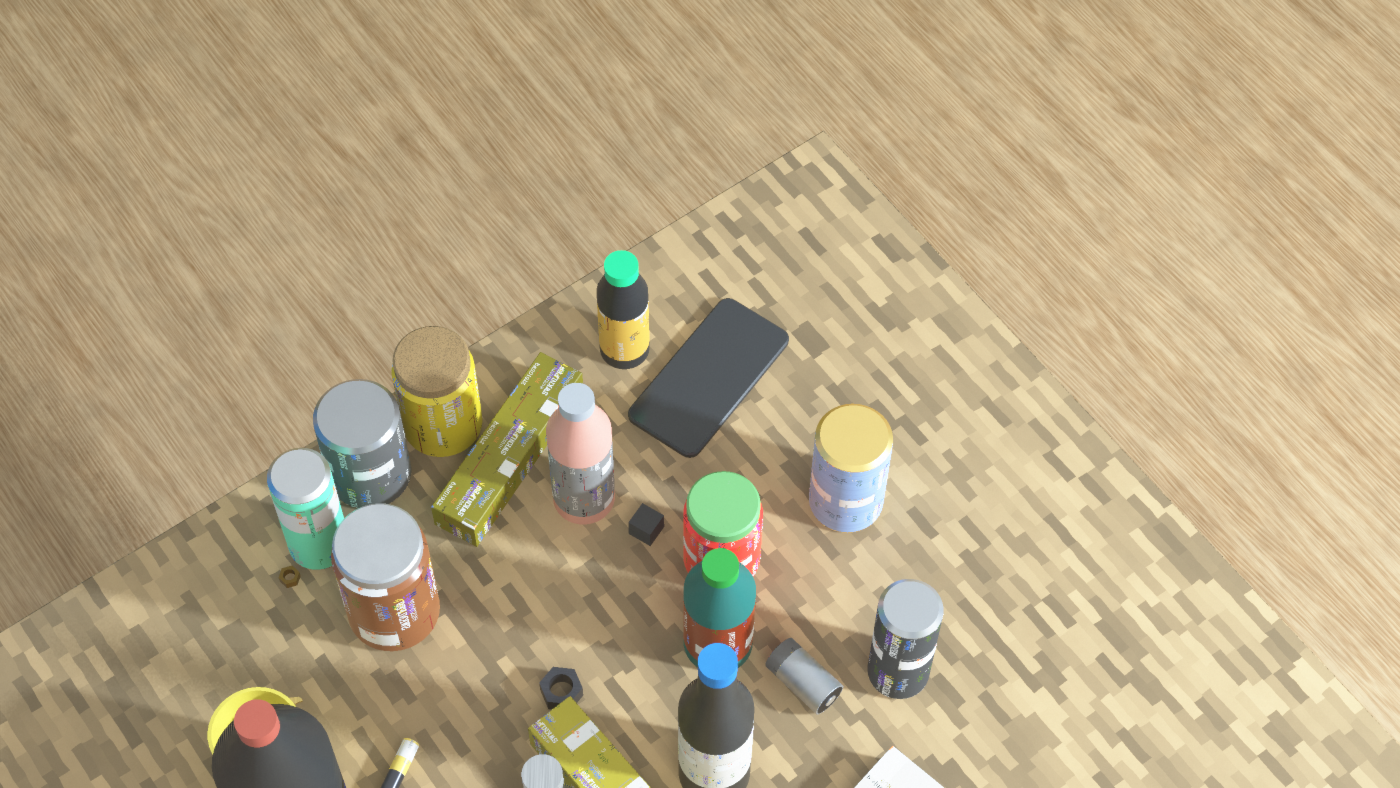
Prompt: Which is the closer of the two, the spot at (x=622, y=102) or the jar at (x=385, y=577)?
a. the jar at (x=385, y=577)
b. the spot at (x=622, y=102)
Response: a. the jar at (x=385, y=577)

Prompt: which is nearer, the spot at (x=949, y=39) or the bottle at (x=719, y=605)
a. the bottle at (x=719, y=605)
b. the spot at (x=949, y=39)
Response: a. the bottle at (x=719, y=605)

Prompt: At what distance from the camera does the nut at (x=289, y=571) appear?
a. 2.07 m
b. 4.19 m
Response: a. 2.07 m

